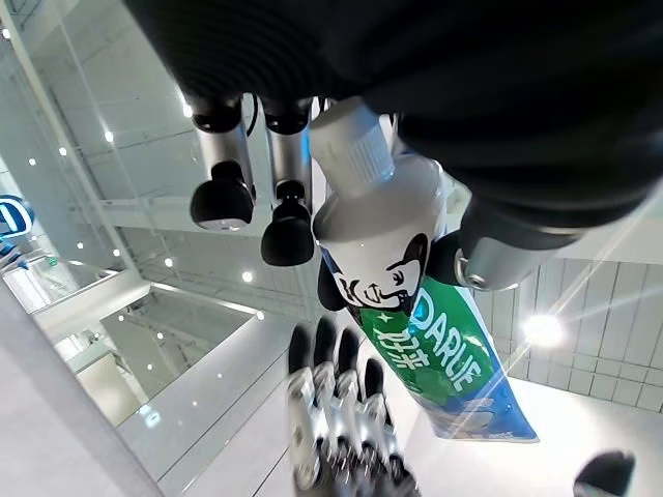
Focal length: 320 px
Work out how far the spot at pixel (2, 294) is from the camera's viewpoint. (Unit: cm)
37.6 cm

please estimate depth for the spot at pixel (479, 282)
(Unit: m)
0.103 m

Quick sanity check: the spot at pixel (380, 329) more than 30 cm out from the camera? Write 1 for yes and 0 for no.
0

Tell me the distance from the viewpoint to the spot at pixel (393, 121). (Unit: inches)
3.1 in

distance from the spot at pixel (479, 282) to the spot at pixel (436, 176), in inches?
1.4 in

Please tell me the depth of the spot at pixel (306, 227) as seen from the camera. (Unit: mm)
146 mm

